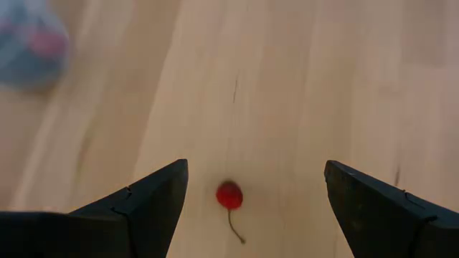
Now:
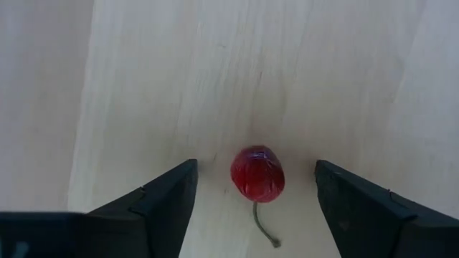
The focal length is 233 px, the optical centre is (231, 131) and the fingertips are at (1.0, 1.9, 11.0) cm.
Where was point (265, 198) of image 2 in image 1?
[233, 205]
